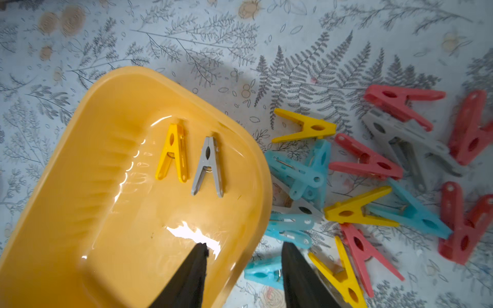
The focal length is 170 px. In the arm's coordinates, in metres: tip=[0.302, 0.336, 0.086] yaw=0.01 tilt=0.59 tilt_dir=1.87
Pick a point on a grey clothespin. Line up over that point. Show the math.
Grey clothespin: pixel (209, 166)
Spot straight below the gripper: (247, 245)
Offset right in the image ≈ -0.048 m
Offset up in the image ≈ 0.045 m
Image right, in the arm's axes = (cos(yaw), sin(yaw)) = (cos(0.01), sin(0.01)) = (1.000, 0.010)
Image up, in the arm's axes = (-sin(yaw), cos(yaw)) = (-0.010, 1.000)
Move = offset right · image right + offset up · image up = -0.048 · (1.000, 0.010) + 0.045 · (-0.010, 1.000) = (-0.048, 0.045) m
New position = tip + move = (0.302, 0.336) + (-0.048, 0.045) = (0.254, 0.381) m
Length of the move = √((-0.048)² + 0.045²) = 0.066 m
Lined up before moving (within 0.02 m)? 0.066 ≥ 0.02, so no
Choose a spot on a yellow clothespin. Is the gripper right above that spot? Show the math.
Yellow clothespin: pixel (172, 153)
Spot straight below the gripper: (247, 245)
Offset right in the image ≈ -0.088 m
Offset up in the image ≈ 0.058 m
Image right, in the arm's axes = (cos(yaw), sin(yaw)) = (cos(0.01), sin(0.01)) = (1.000, 0.010)
Image up, in the arm's axes = (-sin(yaw), cos(yaw)) = (-0.010, 1.000)
Move = offset right · image right + offset up · image up = -0.088 · (1.000, 0.010) + 0.058 · (-0.010, 1.000) = (-0.089, 0.057) m
New position = tip + move = (0.302, 0.336) + (-0.089, 0.057) = (0.213, 0.393) m
Length of the move = √((-0.089)² + 0.057²) = 0.106 m
Lined up (within 0.02 m)? 0.106 ≥ 0.02, so no
